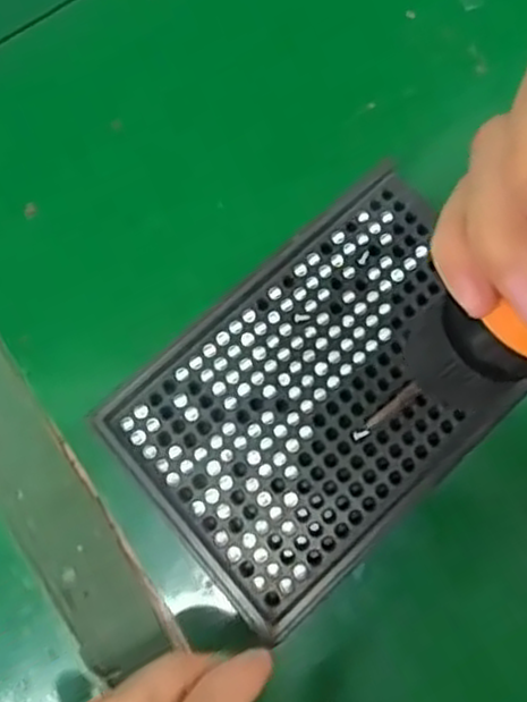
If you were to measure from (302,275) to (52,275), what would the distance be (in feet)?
0.309

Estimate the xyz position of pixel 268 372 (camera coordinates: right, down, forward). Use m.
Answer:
(0.002, 0.007, 0.278)

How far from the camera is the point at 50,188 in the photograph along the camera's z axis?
0.306 m

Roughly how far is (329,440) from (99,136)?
14.7cm

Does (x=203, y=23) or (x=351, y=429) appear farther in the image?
(x=203, y=23)

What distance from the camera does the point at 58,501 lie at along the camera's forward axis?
287 millimetres

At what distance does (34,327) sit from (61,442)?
4.3 centimetres

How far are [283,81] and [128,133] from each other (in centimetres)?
6.5

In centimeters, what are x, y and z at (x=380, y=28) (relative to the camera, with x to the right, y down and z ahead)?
(4.7, -12.9, 30.9)

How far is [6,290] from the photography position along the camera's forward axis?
0.976ft

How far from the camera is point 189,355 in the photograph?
27.9cm

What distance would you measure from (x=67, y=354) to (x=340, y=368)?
10.0 centimetres

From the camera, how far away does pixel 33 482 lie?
288 millimetres

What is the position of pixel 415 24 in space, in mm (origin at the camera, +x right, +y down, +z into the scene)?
(61, -131, 309)

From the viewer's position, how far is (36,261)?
0.302m

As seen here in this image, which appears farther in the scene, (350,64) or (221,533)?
(350,64)

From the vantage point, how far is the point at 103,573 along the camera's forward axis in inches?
11.17

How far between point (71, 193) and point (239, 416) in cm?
11.0

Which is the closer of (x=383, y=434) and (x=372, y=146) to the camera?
(x=383, y=434)

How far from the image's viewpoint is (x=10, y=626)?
283 millimetres

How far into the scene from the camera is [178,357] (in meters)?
0.278
